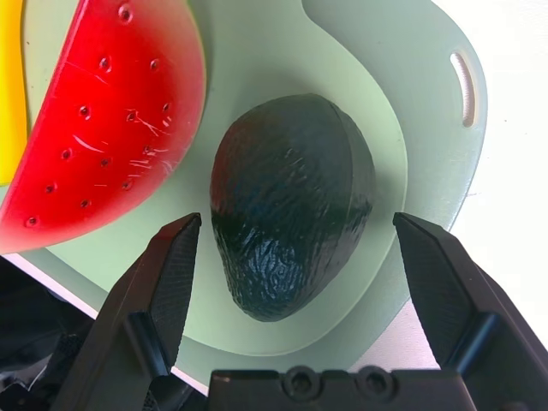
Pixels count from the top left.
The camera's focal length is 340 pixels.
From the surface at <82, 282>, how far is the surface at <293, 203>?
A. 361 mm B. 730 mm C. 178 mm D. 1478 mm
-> C
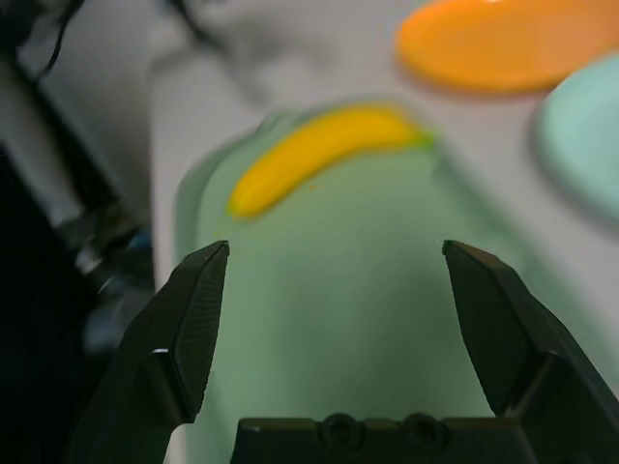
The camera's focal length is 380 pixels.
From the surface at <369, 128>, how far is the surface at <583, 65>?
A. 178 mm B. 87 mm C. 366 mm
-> A
